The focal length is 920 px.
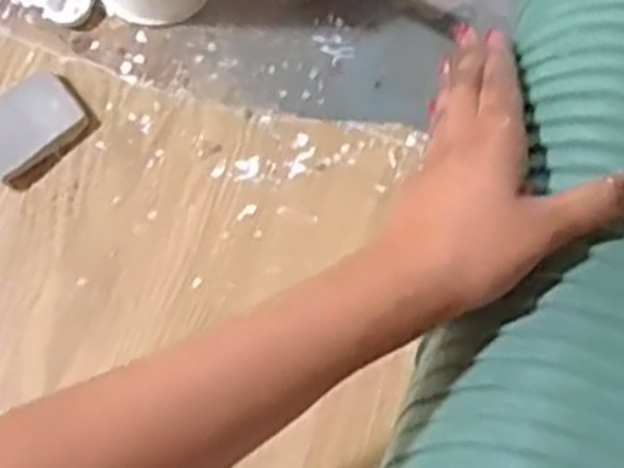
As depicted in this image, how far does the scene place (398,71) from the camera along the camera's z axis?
598 mm

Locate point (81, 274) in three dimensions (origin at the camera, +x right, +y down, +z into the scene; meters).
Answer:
(-0.141, 0.023, 0.565)

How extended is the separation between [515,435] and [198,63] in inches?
12.50

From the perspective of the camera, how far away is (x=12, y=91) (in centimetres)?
60.0

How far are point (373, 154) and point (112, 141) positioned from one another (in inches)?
6.61

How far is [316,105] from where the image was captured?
1.964 ft

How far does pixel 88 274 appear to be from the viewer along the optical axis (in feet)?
1.852

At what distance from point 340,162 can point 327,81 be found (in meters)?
0.060

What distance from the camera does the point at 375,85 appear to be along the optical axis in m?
0.599

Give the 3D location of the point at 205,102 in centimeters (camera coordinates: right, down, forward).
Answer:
(-7.0, -8.8, 59.8)

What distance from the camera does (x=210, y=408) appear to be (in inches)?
14.62

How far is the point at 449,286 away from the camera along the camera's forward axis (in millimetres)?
400

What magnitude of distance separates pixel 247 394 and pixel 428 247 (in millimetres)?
100

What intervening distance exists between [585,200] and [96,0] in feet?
1.199

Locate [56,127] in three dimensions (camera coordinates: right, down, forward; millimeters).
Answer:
(-164, -70, 583)

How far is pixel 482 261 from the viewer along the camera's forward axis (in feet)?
1.322

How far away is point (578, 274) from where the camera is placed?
43.3 cm
